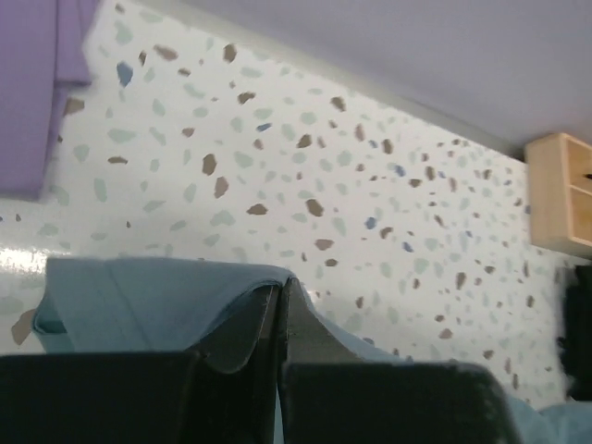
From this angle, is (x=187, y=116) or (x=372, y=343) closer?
(x=187, y=116)

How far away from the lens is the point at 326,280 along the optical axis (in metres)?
0.362

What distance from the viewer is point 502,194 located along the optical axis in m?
0.513

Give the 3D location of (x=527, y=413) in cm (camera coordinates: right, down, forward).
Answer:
(21.0, 17.6, 33.2)

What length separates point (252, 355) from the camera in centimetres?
7.1

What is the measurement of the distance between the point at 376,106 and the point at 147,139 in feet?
0.860

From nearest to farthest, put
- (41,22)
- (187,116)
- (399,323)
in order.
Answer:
(41,22)
(187,116)
(399,323)

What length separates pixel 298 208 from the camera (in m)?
0.361

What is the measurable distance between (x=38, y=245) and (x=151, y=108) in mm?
142

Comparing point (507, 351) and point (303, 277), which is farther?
point (507, 351)

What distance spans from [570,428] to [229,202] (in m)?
0.381

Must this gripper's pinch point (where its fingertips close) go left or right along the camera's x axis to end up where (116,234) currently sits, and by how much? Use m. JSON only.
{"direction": "left", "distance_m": 0.139}

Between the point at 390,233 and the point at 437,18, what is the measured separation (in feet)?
0.728

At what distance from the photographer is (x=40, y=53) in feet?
0.838

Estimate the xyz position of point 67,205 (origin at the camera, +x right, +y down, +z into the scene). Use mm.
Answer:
(-179, -15, 273)

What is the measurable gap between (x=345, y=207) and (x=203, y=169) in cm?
15.2

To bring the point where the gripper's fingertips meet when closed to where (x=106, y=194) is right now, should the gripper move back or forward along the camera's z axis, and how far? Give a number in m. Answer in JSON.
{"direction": "forward", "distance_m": 0.138}

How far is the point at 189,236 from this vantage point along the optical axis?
12.18 inches

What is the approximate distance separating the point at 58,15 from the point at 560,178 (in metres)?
0.603

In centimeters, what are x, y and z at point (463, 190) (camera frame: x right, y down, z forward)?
(21.5, -4.6, 47.7)

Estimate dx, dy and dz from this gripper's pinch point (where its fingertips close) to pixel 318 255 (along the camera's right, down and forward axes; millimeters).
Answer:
(25, 6, 215)

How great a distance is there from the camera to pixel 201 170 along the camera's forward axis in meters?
0.324

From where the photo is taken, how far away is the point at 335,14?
35.6 centimetres

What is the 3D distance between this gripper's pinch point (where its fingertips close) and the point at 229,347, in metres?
0.071

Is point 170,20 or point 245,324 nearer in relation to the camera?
point 245,324

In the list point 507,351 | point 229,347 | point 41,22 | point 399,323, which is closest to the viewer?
point 229,347

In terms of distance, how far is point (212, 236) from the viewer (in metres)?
0.318
